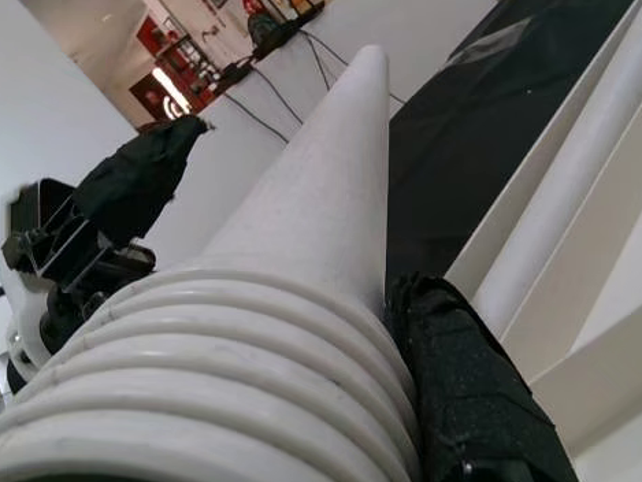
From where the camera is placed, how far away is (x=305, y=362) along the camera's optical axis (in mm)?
64

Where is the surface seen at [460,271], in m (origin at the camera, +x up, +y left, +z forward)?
(-0.015, -0.067, 0.264)

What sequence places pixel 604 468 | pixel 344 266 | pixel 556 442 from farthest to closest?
pixel 604 468 > pixel 344 266 > pixel 556 442

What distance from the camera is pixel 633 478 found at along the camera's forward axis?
0.169 m

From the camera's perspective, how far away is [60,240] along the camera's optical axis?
0.738 ft

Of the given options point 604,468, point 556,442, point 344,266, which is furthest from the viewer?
point 604,468

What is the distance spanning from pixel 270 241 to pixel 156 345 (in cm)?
2.5

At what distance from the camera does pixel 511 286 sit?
243 millimetres

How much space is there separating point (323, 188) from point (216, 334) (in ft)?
0.156

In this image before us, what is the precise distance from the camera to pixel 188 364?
0.066 metres

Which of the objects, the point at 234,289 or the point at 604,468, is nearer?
the point at 234,289

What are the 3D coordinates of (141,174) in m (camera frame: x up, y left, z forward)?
(0.026, 0.070, 0.216)

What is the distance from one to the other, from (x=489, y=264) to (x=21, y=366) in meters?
0.224

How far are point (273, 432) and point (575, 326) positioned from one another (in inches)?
7.76

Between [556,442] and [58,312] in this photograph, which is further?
[58,312]

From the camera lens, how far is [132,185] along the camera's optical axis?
21.6 centimetres

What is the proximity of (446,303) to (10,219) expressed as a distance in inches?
8.96

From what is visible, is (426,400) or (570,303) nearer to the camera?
(426,400)

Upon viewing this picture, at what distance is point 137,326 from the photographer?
6.9 centimetres

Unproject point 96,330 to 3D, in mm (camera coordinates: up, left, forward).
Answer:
(-12, 29, 71)

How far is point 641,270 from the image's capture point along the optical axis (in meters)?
0.226

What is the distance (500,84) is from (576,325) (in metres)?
0.393

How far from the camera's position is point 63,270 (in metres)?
0.224
